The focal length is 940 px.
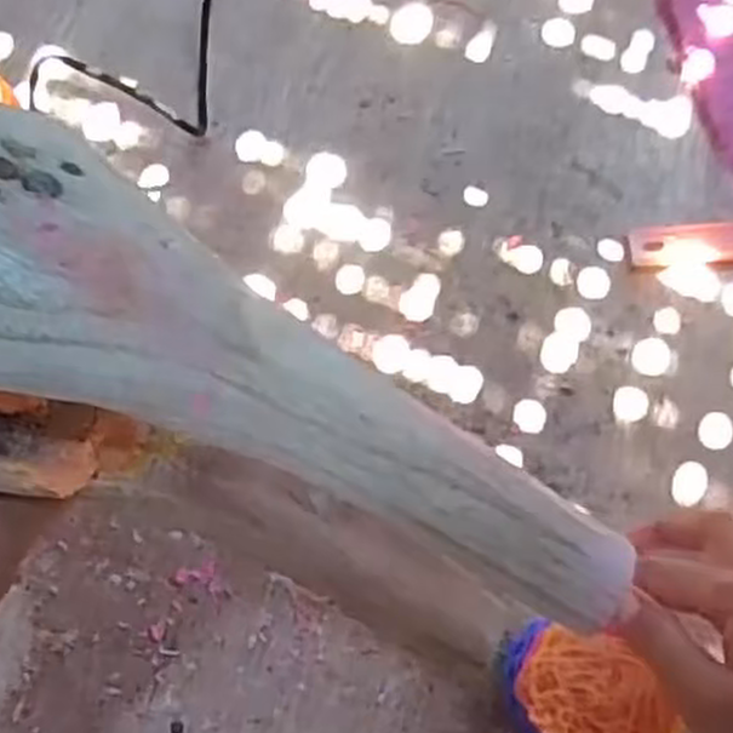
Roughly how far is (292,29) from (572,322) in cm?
20.8

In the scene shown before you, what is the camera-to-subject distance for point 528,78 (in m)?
0.524

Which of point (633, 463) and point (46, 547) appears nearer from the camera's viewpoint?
point (46, 547)

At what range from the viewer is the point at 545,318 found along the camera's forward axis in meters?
0.482

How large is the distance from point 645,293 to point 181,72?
0.842 ft

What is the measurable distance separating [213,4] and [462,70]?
0.133m

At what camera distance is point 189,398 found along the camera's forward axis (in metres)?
0.176

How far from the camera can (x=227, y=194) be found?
0.474 m

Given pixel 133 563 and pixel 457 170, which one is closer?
pixel 133 563

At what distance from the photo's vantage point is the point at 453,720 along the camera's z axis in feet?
1.347

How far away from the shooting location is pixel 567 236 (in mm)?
501

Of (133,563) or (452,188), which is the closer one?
(133,563)

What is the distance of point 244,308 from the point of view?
0.611 feet

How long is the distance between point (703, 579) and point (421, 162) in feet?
0.825

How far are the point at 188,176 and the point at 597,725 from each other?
0.309 meters

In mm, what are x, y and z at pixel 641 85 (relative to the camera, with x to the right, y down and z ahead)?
(136, -141, 532)

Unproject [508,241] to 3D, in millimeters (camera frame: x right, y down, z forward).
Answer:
(66, -59, 492)

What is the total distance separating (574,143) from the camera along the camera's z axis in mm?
516

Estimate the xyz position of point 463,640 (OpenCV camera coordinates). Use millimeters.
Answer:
(22, 63, 218)

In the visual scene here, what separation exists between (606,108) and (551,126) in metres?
0.029

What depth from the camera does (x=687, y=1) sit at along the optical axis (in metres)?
0.552
